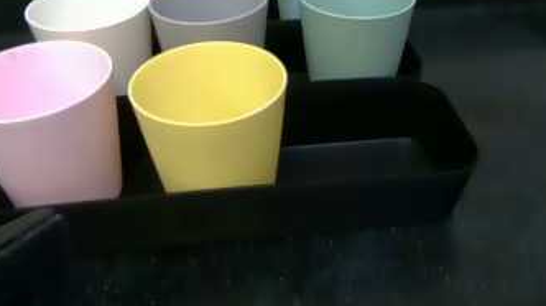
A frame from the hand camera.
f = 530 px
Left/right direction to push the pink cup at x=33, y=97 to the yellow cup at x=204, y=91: right.
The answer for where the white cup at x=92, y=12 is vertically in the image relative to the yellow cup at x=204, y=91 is up.
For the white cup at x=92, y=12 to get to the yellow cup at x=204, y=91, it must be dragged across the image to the right.
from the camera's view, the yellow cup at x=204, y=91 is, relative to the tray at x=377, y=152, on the left.
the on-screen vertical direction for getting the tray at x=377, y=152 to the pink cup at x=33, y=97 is up
